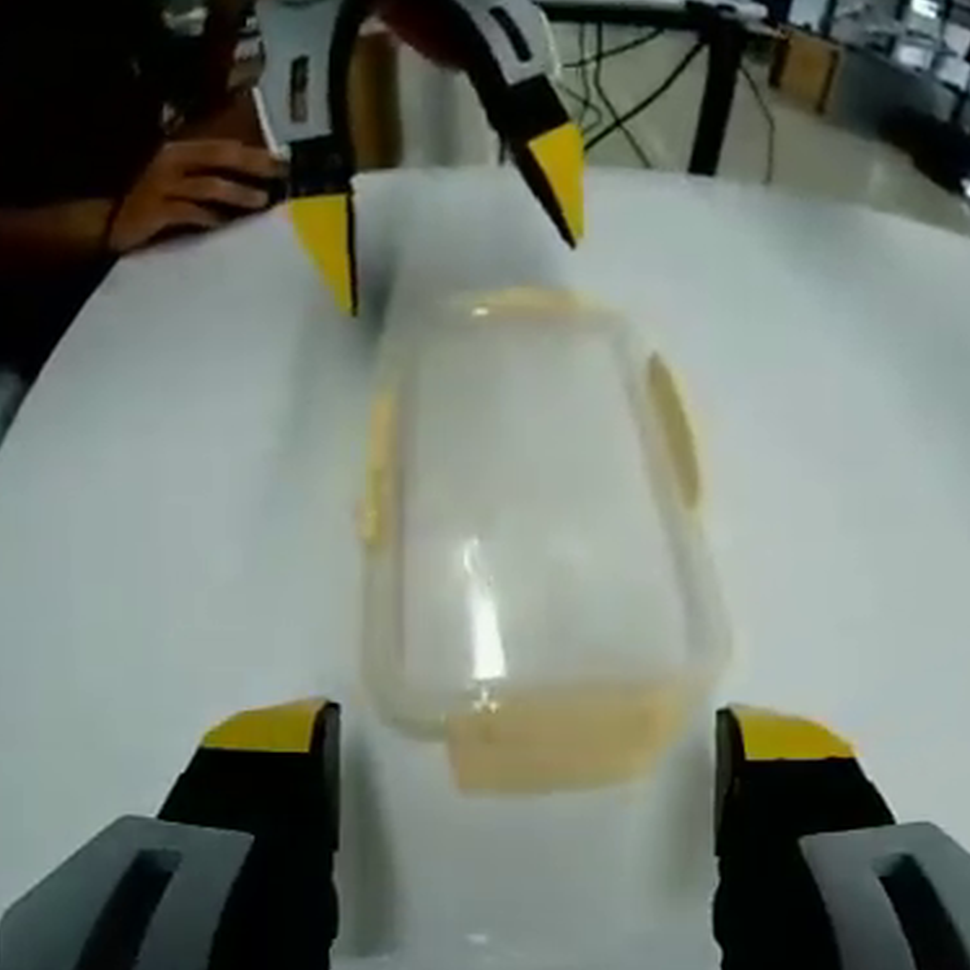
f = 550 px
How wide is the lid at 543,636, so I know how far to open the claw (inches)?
4.4 inches
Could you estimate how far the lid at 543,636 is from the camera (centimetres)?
Its depth is about 15.9 centimetres.
